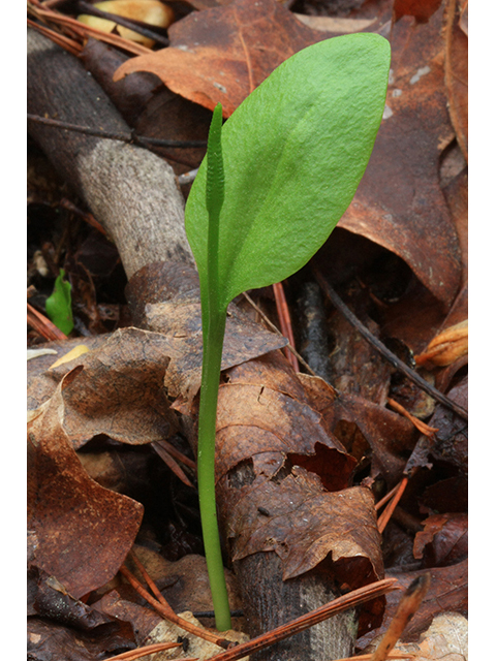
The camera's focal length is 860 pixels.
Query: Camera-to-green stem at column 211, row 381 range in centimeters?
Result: 15.2
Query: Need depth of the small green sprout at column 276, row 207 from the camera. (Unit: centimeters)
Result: 14.9
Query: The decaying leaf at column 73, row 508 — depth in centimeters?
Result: 17.4
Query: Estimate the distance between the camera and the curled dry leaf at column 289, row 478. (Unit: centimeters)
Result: 16.5
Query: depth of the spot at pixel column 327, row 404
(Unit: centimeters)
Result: 20.3
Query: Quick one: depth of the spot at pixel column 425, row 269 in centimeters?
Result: 23.2
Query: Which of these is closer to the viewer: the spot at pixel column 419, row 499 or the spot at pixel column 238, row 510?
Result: spot at pixel column 238, row 510
